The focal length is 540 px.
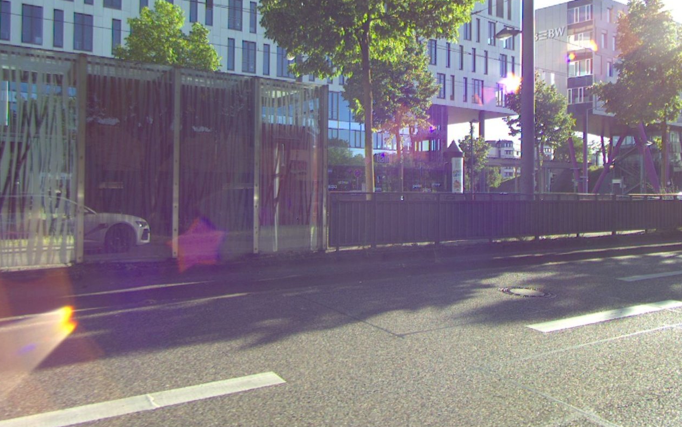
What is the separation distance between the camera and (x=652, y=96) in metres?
14.3

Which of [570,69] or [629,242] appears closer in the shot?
[629,242]

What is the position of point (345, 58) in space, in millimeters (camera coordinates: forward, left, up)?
(10682, -79, 3022)

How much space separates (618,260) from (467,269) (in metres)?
3.79

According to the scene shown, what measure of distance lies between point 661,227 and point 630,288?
7.76 metres

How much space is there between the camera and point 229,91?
780 cm

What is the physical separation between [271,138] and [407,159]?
4962cm

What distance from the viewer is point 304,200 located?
8635 mm

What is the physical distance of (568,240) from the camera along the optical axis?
1194 centimetres

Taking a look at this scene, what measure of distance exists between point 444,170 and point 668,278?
111ft

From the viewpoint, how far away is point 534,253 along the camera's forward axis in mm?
10529

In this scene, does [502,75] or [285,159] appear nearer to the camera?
[285,159]

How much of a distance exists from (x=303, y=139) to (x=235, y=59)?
40.2 meters

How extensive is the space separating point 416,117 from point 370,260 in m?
15.7

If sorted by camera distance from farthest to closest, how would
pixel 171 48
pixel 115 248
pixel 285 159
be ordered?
1. pixel 171 48
2. pixel 285 159
3. pixel 115 248

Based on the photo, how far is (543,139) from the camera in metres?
30.1

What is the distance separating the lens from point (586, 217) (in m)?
12.7

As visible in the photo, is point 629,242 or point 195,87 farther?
point 629,242

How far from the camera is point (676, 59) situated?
14439 millimetres

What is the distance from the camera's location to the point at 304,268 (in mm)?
8132

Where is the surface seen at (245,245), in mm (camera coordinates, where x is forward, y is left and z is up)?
(8068, 1452, -457)

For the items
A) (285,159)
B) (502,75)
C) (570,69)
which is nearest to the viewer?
(285,159)

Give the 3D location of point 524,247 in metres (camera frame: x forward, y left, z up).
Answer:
(11.09, -3.73, -0.66)
